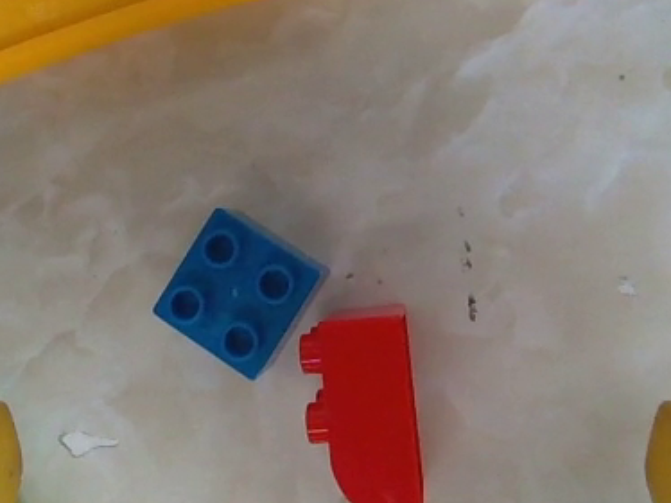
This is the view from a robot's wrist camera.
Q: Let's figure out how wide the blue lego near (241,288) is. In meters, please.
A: I'd say 0.032 m.
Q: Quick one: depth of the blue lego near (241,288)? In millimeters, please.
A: 176 mm from the camera.
